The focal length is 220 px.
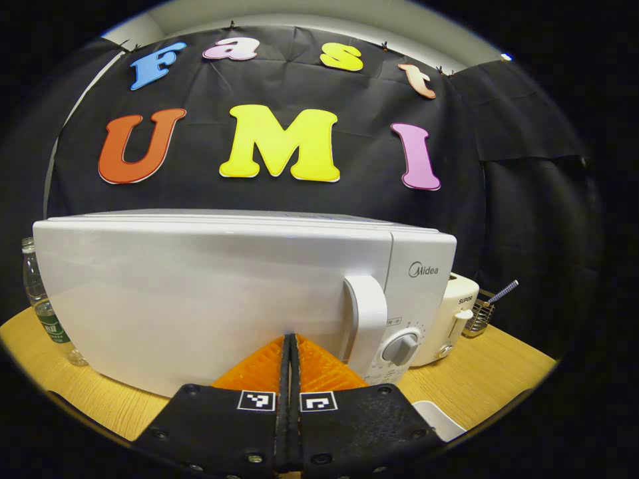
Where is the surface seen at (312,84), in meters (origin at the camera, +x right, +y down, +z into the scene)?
(-0.002, -0.625, 0.562)

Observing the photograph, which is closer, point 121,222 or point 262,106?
point 121,222

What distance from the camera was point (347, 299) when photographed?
12.9 cm

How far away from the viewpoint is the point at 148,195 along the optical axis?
0.444m

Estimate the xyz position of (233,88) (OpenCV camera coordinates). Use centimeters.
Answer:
(-26.6, -58.0, 49.6)

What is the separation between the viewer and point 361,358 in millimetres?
119

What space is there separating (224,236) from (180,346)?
3.93 inches

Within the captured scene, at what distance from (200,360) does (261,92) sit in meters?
0.781

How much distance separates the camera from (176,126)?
453 mm

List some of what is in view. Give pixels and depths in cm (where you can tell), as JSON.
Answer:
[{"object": "dial", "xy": [402, 346], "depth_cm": 14.2}, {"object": "handle", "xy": [368, 319], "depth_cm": 11.1}, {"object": "toaster", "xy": [451, 319], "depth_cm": 22.2}, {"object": "wire rack", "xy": [481, 313]}, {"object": "water bottle", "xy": [45, 313]}, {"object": "wooden table", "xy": [483, 372]}]

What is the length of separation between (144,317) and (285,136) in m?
0.621

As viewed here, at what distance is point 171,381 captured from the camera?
0.109m

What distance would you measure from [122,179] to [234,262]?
63.8 centimetres

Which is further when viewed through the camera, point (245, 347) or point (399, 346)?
point (399, 346)

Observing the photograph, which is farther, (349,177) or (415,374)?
(349,177)

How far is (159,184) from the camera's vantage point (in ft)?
1.493

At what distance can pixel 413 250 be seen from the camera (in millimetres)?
135

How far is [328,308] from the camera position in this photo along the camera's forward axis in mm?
128
